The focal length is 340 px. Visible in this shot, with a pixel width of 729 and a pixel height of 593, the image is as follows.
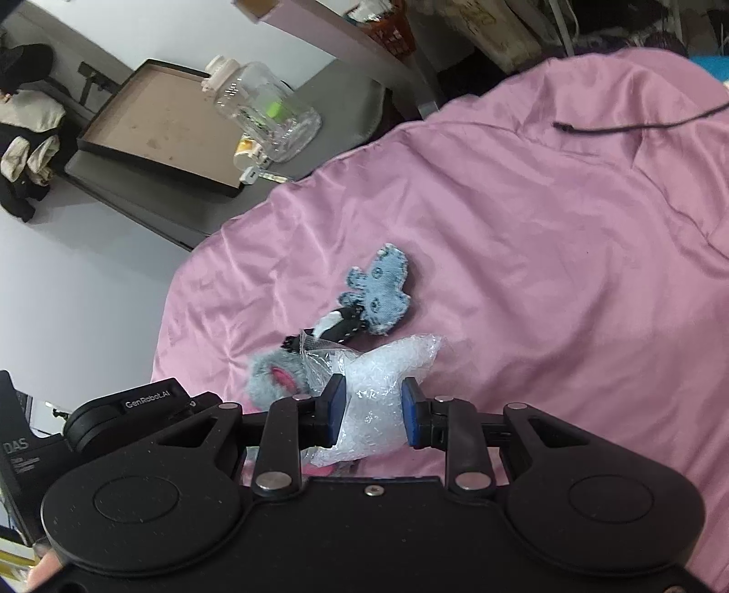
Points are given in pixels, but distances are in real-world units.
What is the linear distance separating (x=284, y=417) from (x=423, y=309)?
0.530ft

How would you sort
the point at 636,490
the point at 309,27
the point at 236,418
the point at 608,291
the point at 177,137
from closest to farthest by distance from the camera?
the point at 636,490
the point at 236,418
the point at 608,291
the point at 309,27
the point at 177,137

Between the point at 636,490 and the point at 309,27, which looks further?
the point at 309,27

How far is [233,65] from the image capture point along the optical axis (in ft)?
1.345

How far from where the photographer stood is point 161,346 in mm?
519

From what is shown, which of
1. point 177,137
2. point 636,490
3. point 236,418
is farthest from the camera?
point 177,137

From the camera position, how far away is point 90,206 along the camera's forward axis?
1093mm

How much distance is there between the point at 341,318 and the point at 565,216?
17.1cm

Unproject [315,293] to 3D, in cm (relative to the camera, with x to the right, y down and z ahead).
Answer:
(-5.4, -0.7, 31.2)

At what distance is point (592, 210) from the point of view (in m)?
0.184

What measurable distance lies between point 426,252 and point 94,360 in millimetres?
1490

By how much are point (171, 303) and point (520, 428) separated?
63.0cm

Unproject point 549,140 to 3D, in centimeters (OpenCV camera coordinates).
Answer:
(13.7, -12.5, 21.9)

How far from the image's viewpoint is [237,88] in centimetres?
42.9

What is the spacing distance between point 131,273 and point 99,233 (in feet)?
0.831

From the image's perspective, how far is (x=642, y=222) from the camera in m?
0.158

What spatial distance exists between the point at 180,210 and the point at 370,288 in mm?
568

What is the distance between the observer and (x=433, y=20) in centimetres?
48.9

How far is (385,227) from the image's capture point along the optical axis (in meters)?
0.276

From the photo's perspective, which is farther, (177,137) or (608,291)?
(177,137)

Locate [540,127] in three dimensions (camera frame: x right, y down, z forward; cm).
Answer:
(13.4, -13.9, 22.6)

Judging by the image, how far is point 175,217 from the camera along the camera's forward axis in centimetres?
60.0

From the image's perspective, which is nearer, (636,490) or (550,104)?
(636,490)
